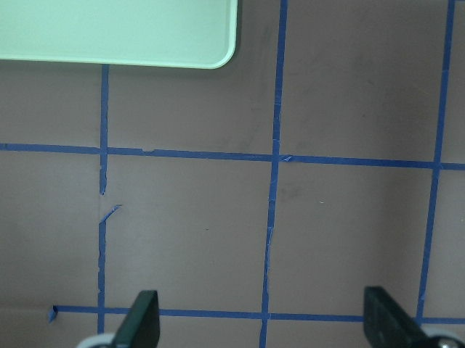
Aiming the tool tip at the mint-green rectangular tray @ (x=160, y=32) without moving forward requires 11.4 centimeters left and 21.9 centimeters up.
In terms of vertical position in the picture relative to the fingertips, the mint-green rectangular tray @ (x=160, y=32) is further up.
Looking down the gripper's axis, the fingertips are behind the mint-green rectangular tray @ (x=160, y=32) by 32.0 centimeters.
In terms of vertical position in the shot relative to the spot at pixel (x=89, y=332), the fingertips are further up.
